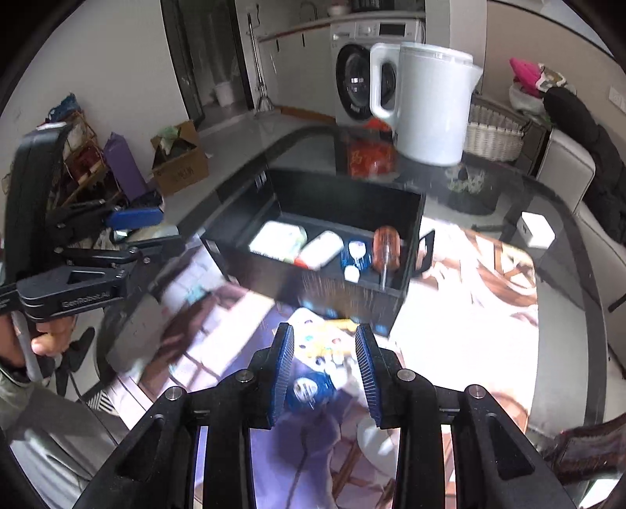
What is the distance between the camera and pixel <263, 251> (centimetres)?
Answer:
24.2
So is pixel <495, 212> further from the camera than 70 cm, would you say?
Answer:
No.
please estimate depth for pixel <209, 185>
Report lengths in centimetres.
Answer:
122.5
As seen in the photo, which lies farther from the camera: pixel <278, 309> or pixel <508, 160>?
Answer:
pixel <508, 160>
I'd like the distance from the camera to pixel <490, 372>. Report lengths in centimetres.
Answer:
16.4
What distance is pixel <240, 201> from the camera at (centimetres)?
Answer:
22.6
